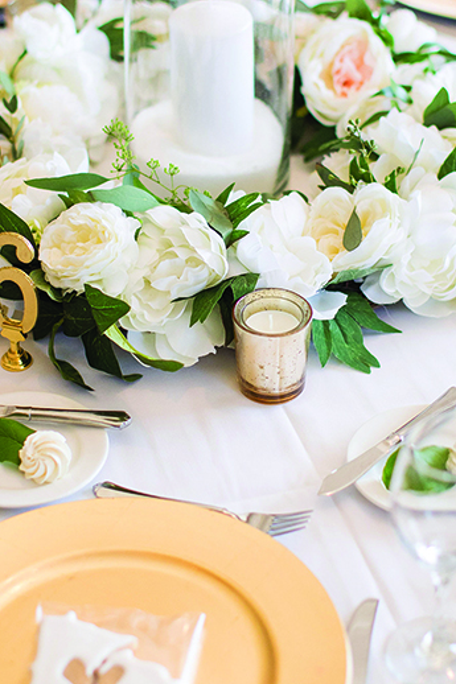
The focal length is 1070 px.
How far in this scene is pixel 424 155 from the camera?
1.07 m

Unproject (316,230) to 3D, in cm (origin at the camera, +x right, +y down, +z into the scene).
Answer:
(9, -11, 103)

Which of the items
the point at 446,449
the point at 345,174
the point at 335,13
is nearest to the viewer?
the point at 446,449

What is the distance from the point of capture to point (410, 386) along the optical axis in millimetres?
1009

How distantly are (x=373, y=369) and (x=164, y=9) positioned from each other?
16.7 inches

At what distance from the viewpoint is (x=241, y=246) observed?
0.95 m

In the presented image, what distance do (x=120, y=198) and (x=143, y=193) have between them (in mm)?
26

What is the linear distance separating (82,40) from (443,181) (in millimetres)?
473

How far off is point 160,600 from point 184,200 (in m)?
0.42

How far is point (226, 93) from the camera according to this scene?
1.10 metres

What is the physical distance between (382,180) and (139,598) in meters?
0.51

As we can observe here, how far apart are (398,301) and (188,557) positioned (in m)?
0.41

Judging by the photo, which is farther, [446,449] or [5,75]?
[5,75]

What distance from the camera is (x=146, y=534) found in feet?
2.73

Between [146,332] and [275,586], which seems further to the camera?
[146,332]

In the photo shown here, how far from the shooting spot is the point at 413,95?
1136mm

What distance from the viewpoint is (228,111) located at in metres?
1.12

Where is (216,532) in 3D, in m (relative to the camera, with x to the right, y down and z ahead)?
(-0.01, 0.15, 0.83)

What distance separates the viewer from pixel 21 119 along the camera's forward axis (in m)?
1.15

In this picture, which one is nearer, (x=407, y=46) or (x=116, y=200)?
(x=116, y=200)

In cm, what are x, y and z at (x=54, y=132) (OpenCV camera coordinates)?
(-19, -23, 116)

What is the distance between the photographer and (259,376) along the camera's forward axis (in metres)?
0.97

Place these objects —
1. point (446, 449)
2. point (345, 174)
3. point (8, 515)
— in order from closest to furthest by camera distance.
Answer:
1. point (446, 449)
2. point (8, 515)
3. point (345, 174)
